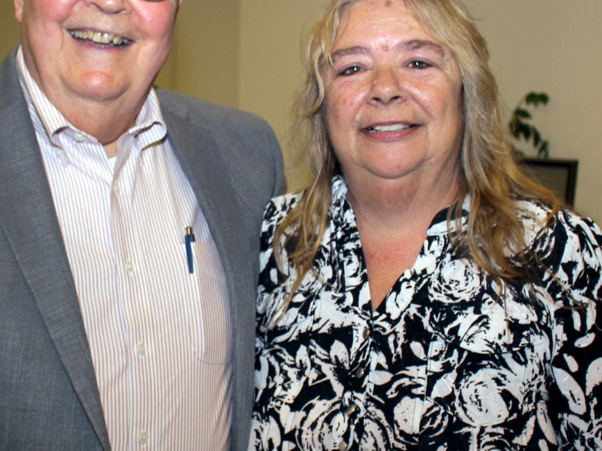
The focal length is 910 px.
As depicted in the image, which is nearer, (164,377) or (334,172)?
(164,377)

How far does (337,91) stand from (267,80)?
2.76m

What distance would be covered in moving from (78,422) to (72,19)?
63cm

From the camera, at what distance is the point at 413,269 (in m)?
1.46

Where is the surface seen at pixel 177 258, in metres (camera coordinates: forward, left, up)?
(1.49, 0.20, -0.05)

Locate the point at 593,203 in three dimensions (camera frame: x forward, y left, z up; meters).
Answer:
(4.00, -1.25, 0.09)

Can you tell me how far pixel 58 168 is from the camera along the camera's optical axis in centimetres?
142

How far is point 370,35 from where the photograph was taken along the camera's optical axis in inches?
59.5

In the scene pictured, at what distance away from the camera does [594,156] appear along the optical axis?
400cm

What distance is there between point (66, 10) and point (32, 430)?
65 centimetres

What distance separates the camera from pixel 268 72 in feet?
14.0

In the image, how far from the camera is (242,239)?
161 centimetres

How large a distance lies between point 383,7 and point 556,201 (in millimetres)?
423

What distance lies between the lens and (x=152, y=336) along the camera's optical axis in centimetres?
139

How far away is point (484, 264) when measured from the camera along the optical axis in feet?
4.64

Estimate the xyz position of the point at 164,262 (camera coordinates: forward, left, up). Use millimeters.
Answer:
(1464, 222, -60)

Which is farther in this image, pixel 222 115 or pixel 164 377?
pixel 222 115

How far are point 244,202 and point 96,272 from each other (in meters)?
0.40

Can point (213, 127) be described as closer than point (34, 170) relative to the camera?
No

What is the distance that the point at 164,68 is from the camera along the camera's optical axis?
5.10 meters

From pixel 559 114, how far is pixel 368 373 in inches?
116
